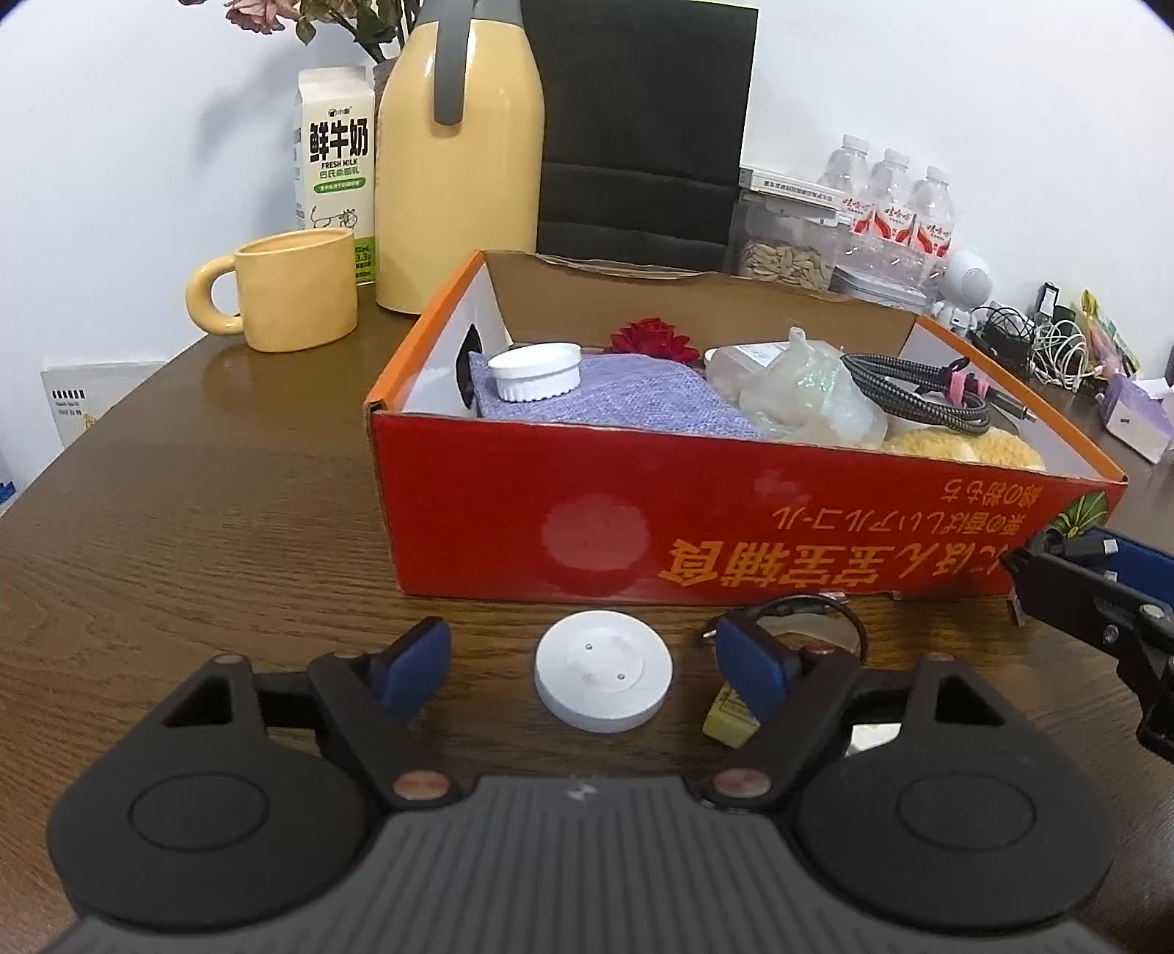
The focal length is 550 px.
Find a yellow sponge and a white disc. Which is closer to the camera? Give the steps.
Yellow sponge: pixel (962, 446), depth: about 19.5 cm
White disc: pixel (602, 681), depth: about 15.0 cm
Depths: 15.0 < 19.5
Closer to the camera: white disc
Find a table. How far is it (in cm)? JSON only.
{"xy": [184, 514], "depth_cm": 19.9}
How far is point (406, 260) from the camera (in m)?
0.387
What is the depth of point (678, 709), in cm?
15.3
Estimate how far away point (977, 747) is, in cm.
5.5
